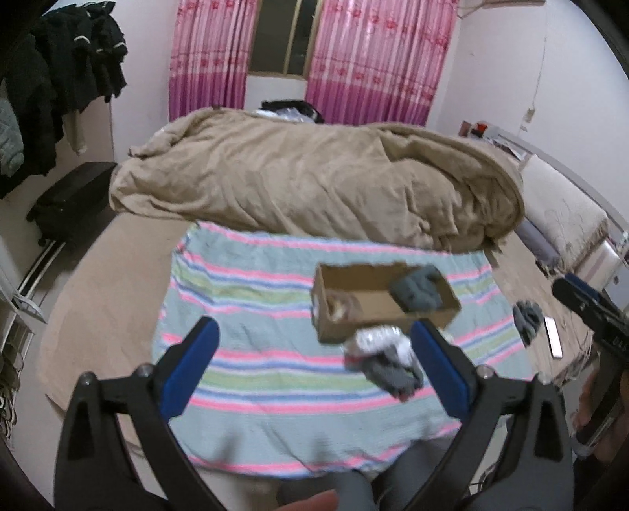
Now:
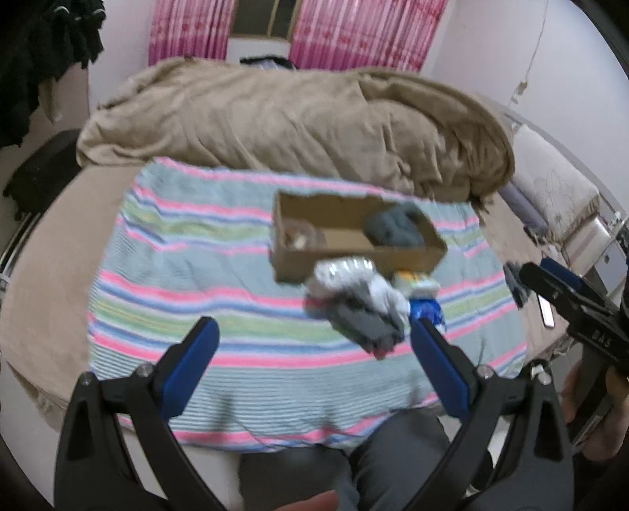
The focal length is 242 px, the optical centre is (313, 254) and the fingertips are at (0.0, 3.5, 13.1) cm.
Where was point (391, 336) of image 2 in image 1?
[413, 385]
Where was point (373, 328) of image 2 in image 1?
[399, 379]
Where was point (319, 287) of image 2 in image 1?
[357, 350]
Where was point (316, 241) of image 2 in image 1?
[354, 311]
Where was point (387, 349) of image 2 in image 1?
[409, 394]
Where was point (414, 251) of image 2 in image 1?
[432, 313]
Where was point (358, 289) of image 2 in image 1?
[388, 351]
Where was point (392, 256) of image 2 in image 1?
[415, 320]
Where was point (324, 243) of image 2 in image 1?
[360, 312]
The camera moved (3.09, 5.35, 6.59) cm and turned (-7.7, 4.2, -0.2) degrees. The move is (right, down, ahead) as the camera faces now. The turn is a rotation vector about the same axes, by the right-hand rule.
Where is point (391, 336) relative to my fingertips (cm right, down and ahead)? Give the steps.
In image 1: (413, 385)
Lens distortion: too large to triangulate
Depth ≈ 25.3 cm
Right of the camera ≈ 8.9 cm
Down from the camera ≈ 9.3 cm
Offset = (right, down, depth) − fingertips = (8.9, 9.3, 25.3) − (0.0, 3.5, 13.1) = (8.9, 5.8, 12.2) cm
Would closing now pinch that exact spot? no
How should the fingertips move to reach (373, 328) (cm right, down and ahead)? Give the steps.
In image 1: (399, 379)
Lens distortion: too large to triangulate
Depth ≈ 25.3 cm
Right of the camera ≈ 6.7 cm
Down from the camera ≈ 8.1 cm
Offset = (right, down, depth) − fingertips = (6.7, 8.1, 25.3) − (0.0, 3.5, 13.1) = (6.7, 4.6, 12.2) cm
Would closing now pinch that exact spot? no
